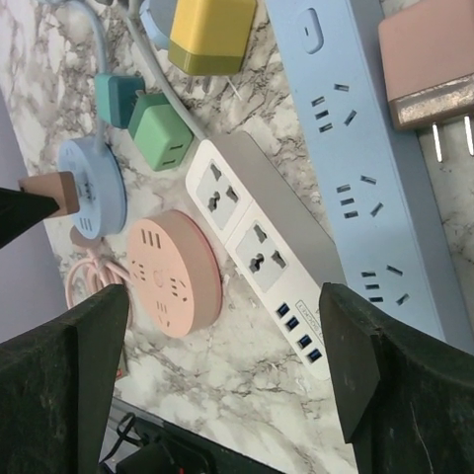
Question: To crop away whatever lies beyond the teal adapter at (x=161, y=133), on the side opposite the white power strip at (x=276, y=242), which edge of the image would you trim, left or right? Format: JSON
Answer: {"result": "left"}

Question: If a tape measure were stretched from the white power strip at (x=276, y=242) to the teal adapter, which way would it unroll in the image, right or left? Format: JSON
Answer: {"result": "left"}

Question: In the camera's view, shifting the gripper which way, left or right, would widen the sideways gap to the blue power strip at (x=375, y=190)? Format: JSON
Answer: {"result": "left"}

